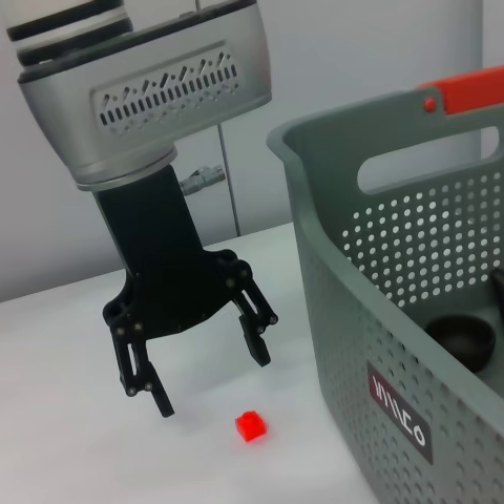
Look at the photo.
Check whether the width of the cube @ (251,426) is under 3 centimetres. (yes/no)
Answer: Yes
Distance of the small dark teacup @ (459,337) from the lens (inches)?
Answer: 18.3 inches
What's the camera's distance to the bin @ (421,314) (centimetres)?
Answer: 49.2 centimetres
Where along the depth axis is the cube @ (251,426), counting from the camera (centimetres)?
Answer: 42.7 centimetres
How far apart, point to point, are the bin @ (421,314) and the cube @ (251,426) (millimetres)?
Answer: 160 millimetres
